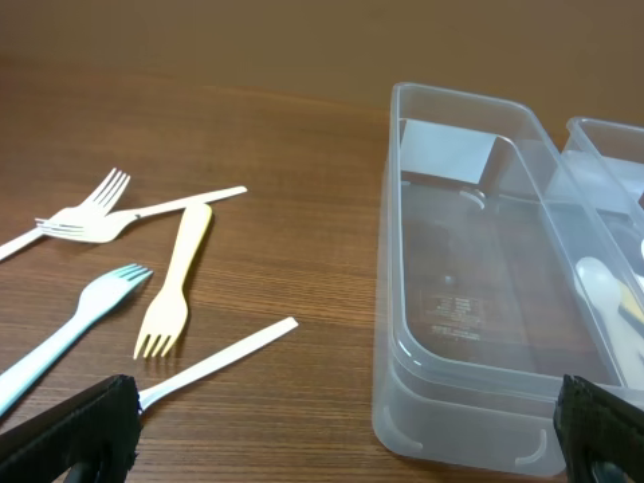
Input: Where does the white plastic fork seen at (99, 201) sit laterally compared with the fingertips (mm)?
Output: 205 left
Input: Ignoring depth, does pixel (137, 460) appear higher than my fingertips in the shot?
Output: no
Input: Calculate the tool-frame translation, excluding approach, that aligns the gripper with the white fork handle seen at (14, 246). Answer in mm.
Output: 242 left; 67 down
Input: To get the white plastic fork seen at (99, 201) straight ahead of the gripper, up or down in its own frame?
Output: down
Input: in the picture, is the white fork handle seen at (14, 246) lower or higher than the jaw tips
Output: higher
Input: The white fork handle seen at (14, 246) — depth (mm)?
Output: 312
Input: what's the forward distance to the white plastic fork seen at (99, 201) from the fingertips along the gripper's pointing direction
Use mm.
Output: 264
